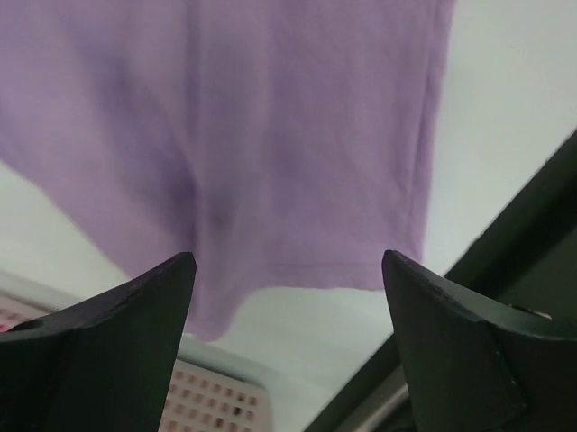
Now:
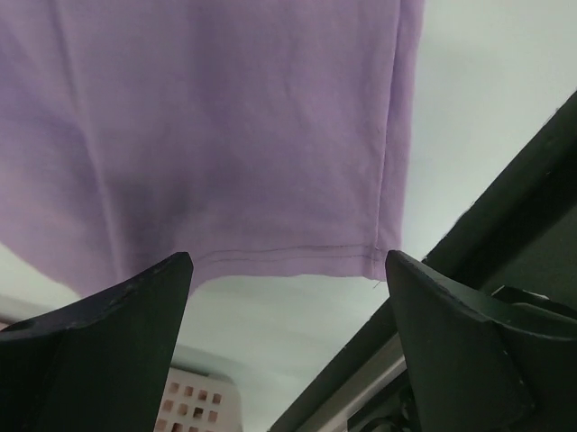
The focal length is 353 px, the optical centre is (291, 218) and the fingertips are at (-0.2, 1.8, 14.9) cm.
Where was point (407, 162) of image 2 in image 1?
[429, 197]
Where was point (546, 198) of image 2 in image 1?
[545, 230]
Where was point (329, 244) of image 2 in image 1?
[362, 261]
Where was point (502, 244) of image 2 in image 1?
[509, 268]
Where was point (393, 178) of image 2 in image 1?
[417, 208]
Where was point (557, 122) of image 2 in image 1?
[549, 170]
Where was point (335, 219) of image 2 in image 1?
[369, 240]
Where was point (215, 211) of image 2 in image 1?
[274, 230]
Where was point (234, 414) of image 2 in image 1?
[268, 417]
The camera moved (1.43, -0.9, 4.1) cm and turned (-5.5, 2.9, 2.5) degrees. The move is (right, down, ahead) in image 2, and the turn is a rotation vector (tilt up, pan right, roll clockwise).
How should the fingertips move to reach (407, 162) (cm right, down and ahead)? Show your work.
In image 1: (429, 197)
Lens distortion: small
With the camera's turn undone = (429, 197) rotated by (5.5, -2.9, -2.5) degrees = (408, 158)
Shift in y = 158 - 162 = -4 px, too small to triangulate
Estimated depth ≈ 14.8 cm
Right of the camera = (x - centre x) * depth / focal length = (407 - 291) * 14.8 / 353 = 4.9 cm
Down from the camera = (y - centre y) * depth / focal length = (162 - 218) * 14.8 / 353 = -2.3 cm
Offset = (right, down, depth) - fingertips = (4.9, -2.3, 14.8) - (-0.2, 1.8, 14.9) = (5.1, -4.1, -0.1) cm
Between the fingers? no
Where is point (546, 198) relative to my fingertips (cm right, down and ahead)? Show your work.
In image 1: (545, 230)
Lens distortion: small
With the camera's turn undone = (545, 230) rotated by (5.5, -2.9, -2.5) degrees = (519, 186)
Shift in x = 519 - 546 = -27 px
Pixels from centre = 519 - 291 = 228 px
Depth = (focal length * move right - pixels from centre * move ahead) / shift = (353 * 1.43 - 228 * 4.1) / (-27) = (504.79 - 934.8) / (-27) = -430.01 / (-27) = 15.9 cm
Right of the camera = (x - centre x) * depth / focal length = (546 - 291) * 15.9 / 353 = 11.5 cm
Down from the camera = (y - centre y) * depth / focal length = (198 - 218) * 15.9 / 353 = -0.9 cm
Offset = (right, down, depth) - fingertips = (11.5, -0.9, 15.9) - (-0.2, 1.8, 14.9) = (11.7, -2.7, 1.0) cm
Between the fingers? no
